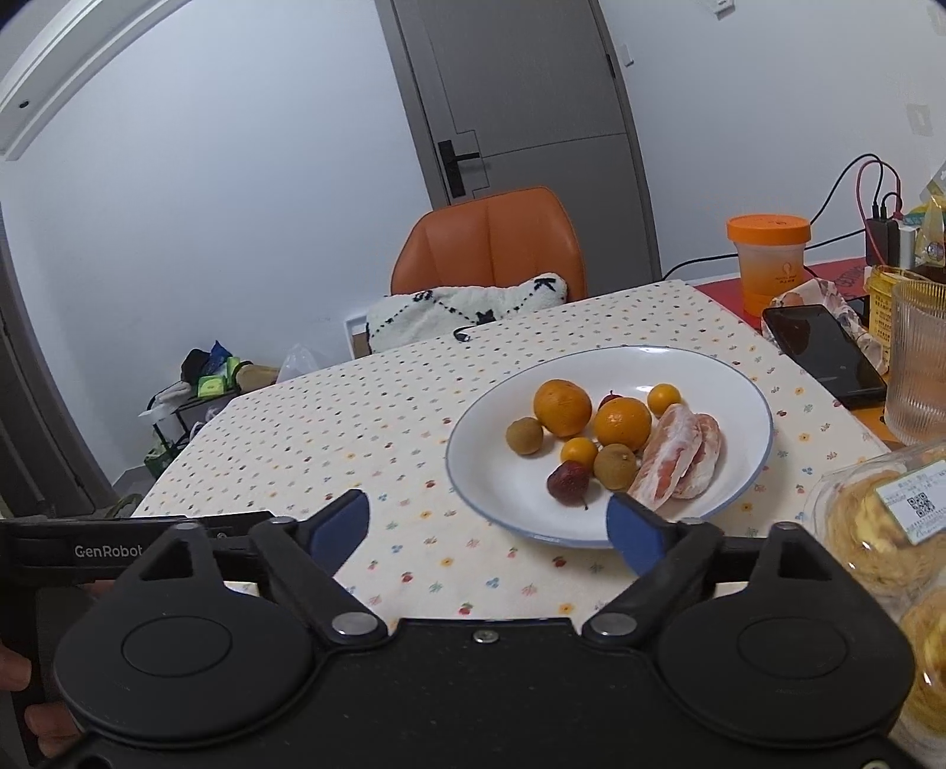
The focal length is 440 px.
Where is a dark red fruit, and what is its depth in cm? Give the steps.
Position in the image: (569, 482)
Opposite edges: (562, 505), (573, 461)
Span in the image = sqrt((573 - 562)**2 + (505 - 461)**2) = 45 px
Physical span ~ 2.6 cm
Depth = focal length * physical span / span in the image = 440 * 2.6 / 45 = 25.4 cm
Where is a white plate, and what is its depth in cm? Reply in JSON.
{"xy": [727, 390], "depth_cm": 26.9}
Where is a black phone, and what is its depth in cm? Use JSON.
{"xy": [822, 349], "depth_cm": 29.9}
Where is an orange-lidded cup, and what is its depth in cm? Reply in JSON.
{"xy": [767, 260], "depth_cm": 38.4}
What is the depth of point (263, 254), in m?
1.666
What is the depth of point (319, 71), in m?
1.344
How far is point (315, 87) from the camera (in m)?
1.375
